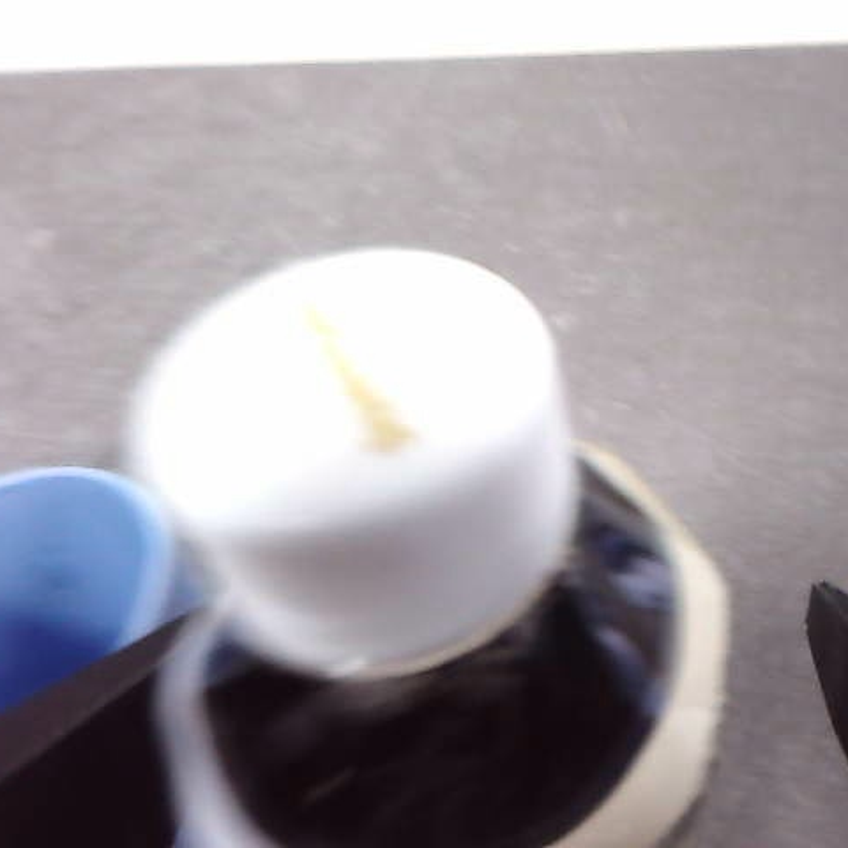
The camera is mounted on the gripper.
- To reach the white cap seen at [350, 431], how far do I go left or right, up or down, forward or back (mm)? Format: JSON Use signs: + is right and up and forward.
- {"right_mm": -17, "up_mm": 46, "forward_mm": -39}
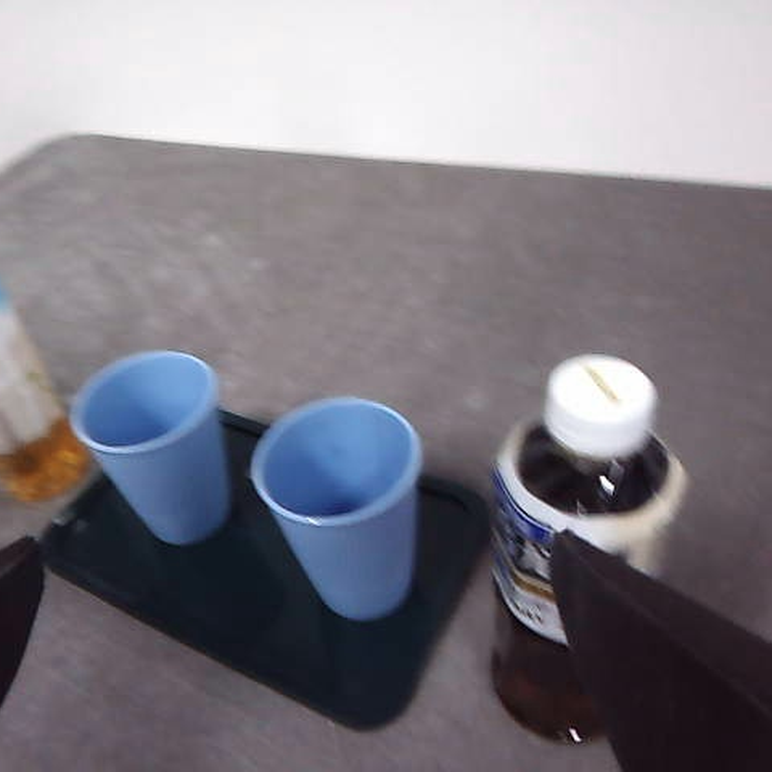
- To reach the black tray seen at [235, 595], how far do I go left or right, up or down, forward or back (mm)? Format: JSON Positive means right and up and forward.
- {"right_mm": -36, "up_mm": -203, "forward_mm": 254}
